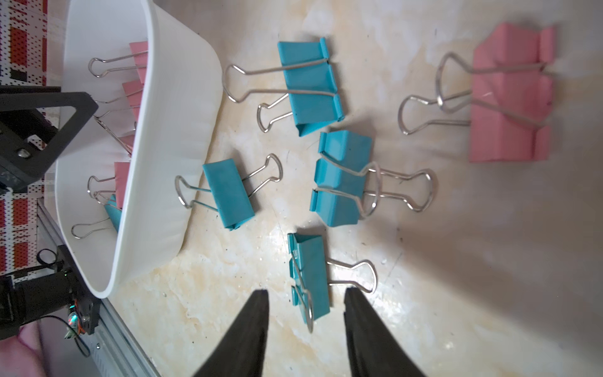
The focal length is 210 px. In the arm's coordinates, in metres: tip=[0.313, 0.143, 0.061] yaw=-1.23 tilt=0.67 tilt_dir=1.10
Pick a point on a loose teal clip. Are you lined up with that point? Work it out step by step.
Loose teal clip: at (310, 274)
Where the gripper would land, going straight down: (343, 266)
Gap right in the image ≈ -0.017 m
Gap up in the image ≈ -0.003 m
Image right, in the arm's axes = (cos(yaw), sin(yaw)) = (cos(-1.23), sin(-1.23)) = (0.334, -0.942)
Image up, in the arm's axes = (-sin(yaw), cos(yaw)) = (0.942, 0.334)
Move = gap right × image right + gap up × image up = -0.017 × (0.334, -0.942) + (-0.003) × (0.942, 0.334) = (-0.009, 0.015) m
Target = tip + move = (0.313, 0.143) + (-0.009, 0.015) = (0.304, 0.158) m
Distance to move = √((-0.009)² + 0.015²) = 0.017 m
Lined up (within 0.02 m)? 0.017 < 0.02, so yes
